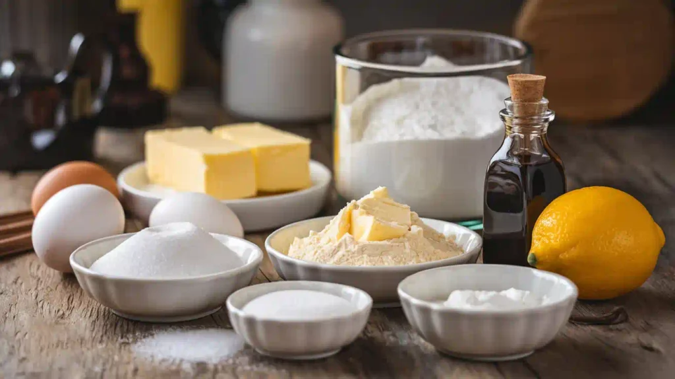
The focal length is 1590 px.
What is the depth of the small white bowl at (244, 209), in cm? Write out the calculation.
Edge pixels: (121, 197), (327, 195)
Physical size ≈ 13.2 cm
Size in the image = √((327 − 121)² + (197 − 195)²) = 206 px
Distance from the camera = focal length × physical size / size in the image = 1590 × 13.2 / 206 = 101.9 cm
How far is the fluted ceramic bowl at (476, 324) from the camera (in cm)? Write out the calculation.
Edge pixels: (397, 296), (577, 296)
Physical size ≈ 8.8 cm
Size in the image = 577 − 397 = 180 px
Distance from the camera = focal length × physical size / size in the image = 1590 × 8.8 / 180 = 77.7 cm
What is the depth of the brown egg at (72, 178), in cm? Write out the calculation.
Edge pixels: (30, 200), (116, 181)
Physical size ≈ 5.6 cm
Size in the image = √((116 − 30)² + (200 − 181)²) = 88 px
Distance from the camera = focal length × physical size / size in the image = 1590 × 5.6 / 88 = 101.2 cm
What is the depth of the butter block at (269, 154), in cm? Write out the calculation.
Edge pixels: (212, 129), (309, 186)
Physical size ≈ 7.3 cm
Size in the image = √((309 − 212)² + (186 − 129)²) = 113 px
Distance from the camera = focal length × physical size / size in the image = 1590 × 7.3 / 113 = 102.7 cm
